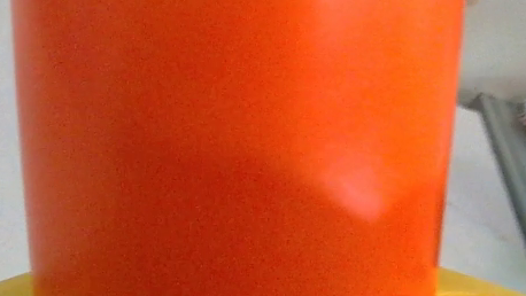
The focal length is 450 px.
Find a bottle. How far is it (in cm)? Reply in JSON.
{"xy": [238, 96], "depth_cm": 4.6}
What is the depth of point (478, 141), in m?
0.539
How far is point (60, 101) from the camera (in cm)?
5.0
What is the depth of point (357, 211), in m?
0.049
